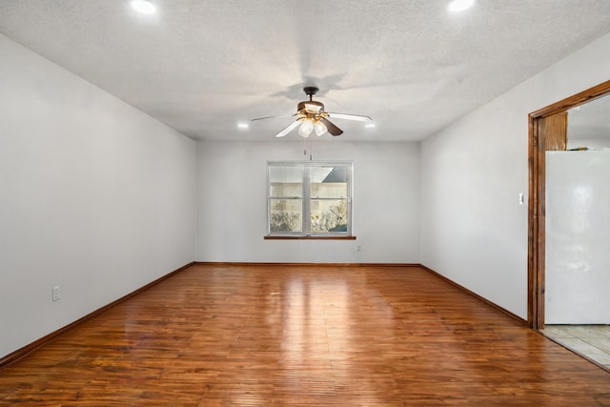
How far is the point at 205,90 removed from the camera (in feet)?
10.7

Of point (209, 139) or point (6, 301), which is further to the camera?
point (209, 139)

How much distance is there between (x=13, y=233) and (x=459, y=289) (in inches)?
197

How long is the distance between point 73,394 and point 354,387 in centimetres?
183

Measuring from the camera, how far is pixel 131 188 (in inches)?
151

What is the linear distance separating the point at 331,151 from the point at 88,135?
3.91 meters

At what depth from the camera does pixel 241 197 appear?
5855 mm

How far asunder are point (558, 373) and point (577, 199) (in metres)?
1.72

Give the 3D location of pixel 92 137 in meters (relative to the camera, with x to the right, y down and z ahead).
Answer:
(-2.24, -0.69, 3.16)

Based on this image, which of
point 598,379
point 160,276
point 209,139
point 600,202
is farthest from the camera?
point 209,139

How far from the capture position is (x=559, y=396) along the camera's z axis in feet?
6.34

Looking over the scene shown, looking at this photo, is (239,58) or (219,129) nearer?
(239,58)

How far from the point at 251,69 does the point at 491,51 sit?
2.02 m

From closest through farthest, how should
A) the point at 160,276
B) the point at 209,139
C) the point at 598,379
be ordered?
1. the point at 598,379
2. the point at 160,276
3. the point at 209,139

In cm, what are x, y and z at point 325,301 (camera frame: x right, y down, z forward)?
(26, 123, 375)

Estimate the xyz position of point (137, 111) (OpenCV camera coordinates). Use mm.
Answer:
(-2215, -1211, 3969)

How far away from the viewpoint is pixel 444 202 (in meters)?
4.91

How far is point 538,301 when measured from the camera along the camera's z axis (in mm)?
2922

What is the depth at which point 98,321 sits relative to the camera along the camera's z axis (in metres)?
3.08

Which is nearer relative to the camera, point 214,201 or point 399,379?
point 399,379

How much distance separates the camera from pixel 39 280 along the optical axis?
2529mm

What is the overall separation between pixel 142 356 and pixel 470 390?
2.45 meters

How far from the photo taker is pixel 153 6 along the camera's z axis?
6.13 feet
